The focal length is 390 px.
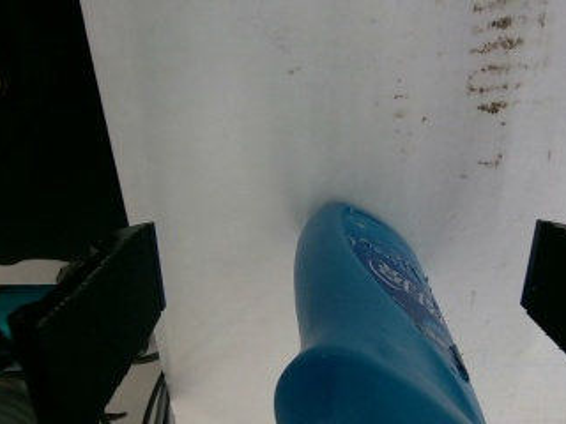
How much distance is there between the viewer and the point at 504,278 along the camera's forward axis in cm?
25.6

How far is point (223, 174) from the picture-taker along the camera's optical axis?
253mm

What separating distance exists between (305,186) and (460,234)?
4.24 inches

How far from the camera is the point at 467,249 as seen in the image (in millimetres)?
252

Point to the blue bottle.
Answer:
(377, 325)

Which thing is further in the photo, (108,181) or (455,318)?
(108,181)

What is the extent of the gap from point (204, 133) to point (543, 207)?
0.727 ft

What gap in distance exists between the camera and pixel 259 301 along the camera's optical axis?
11.09 inches

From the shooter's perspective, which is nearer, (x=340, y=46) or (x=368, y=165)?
(x=340, y=46)

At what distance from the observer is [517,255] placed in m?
0.249

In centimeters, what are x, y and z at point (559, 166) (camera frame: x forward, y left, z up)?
(22.7, -17.0, 2.8)

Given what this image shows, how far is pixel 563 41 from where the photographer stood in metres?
0.205

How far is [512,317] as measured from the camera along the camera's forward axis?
0.265 meters

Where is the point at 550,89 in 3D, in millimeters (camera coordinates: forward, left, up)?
(214, -155, 71)

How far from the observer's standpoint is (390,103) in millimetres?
227

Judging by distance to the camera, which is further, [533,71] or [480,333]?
[480,333]

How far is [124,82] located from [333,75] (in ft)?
0.422

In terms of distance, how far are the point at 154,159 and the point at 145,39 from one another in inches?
2.86
